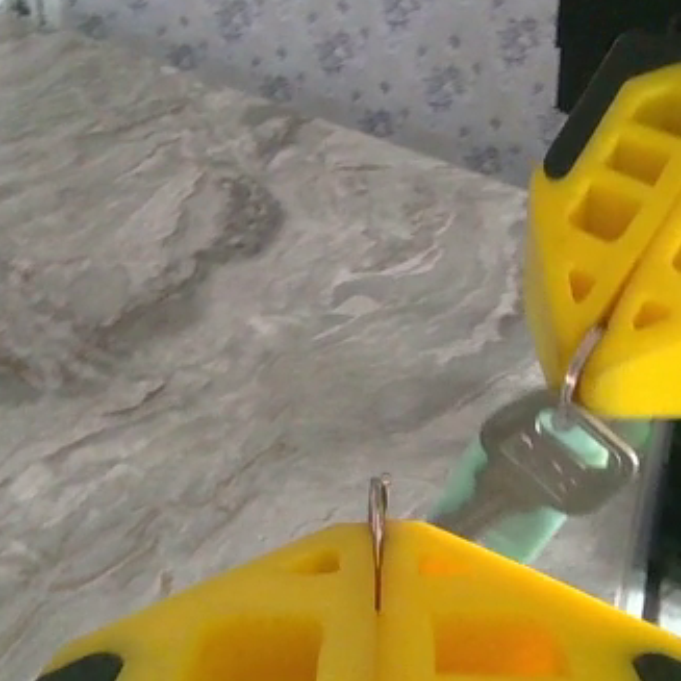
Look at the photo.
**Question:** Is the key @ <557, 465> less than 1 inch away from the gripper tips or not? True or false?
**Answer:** False

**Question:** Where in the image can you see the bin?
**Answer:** I can't tell, because I don't see any bin.

